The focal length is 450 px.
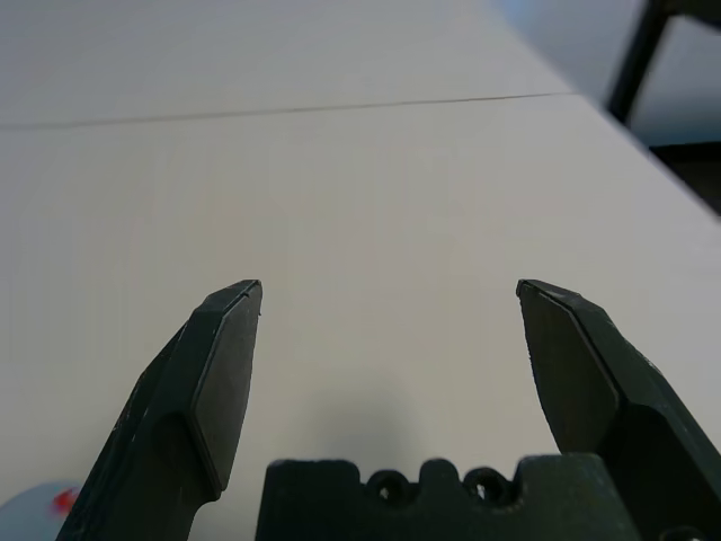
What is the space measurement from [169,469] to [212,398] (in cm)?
1.5

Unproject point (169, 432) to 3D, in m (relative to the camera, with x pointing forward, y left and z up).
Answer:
(0.076, 0.032, -0.028)

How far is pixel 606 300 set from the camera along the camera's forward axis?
9.62 inches

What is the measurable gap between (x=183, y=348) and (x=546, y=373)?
84 millimetres

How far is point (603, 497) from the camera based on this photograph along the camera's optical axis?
5.5cm

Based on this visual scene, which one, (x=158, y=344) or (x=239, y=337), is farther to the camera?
(x=158, y=344)

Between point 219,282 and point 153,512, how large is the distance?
0.688ft

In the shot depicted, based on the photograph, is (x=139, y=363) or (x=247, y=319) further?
(x=139, y=363)

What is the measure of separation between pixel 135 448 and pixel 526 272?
0.240m

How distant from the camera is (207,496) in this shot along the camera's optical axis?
0.086 meters

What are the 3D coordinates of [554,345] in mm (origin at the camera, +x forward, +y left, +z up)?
(103, -48, -17)

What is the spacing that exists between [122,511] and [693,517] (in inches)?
3.32

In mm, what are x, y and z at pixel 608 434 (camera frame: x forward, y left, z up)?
(79, -47, -30)

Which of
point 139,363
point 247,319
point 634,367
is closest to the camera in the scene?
point 634,367

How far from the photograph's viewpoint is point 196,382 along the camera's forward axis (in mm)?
82

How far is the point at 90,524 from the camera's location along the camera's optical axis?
5.9cm

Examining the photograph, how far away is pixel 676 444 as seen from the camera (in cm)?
6.9

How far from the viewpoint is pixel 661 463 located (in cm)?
7.1

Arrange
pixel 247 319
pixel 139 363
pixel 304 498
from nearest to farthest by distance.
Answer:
pixel 304 498 → pixel 247 319 → pixel 139 363

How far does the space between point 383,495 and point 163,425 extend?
40 millimetres

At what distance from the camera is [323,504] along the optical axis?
0.056 m

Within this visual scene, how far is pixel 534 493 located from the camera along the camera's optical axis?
0.185 feet
